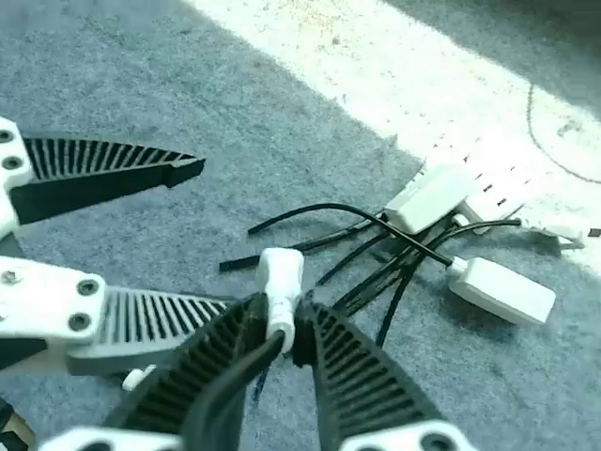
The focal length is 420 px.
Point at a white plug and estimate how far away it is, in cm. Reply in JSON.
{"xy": [486, 284], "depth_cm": 23.1}
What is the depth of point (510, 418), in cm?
23.0
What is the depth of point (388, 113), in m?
0.296
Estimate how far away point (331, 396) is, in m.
0.088
